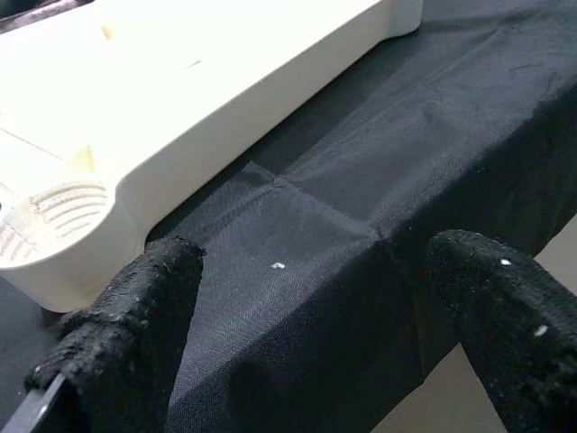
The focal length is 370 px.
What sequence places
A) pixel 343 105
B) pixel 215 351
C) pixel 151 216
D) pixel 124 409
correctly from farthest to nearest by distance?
1. pixel 343 105
2. pixel 151 216
3. pixel 215 351
4. pixel 124 409

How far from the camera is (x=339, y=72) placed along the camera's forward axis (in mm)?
256

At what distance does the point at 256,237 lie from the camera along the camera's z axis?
0.180 meters

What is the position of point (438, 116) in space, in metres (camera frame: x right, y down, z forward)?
(0.085, -0.060, 0.211)

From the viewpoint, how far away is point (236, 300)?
155mm

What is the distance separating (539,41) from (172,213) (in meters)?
0.262

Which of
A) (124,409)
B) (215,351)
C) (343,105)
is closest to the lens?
(124,409)

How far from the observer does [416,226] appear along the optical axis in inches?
6.76

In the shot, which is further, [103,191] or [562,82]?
[562,82]

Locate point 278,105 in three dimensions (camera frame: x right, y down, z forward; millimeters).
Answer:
(-9, -70, 225)

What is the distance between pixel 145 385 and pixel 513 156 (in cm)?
20.4

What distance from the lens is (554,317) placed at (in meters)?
0.061

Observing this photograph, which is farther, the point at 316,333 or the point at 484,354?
the point at 316,333

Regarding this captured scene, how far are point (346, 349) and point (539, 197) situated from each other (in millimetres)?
159

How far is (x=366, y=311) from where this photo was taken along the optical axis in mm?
167

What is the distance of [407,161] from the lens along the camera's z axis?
19.3 cm

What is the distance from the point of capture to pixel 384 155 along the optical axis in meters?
0.200

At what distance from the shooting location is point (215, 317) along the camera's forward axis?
150mm

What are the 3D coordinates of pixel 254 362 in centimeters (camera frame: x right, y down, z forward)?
(-1.4, 5.4, 14.0)

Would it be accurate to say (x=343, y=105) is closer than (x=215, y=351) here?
No

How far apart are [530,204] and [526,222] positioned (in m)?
0.012

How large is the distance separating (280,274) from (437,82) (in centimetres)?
16.9

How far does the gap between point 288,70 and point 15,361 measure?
0.646 ft
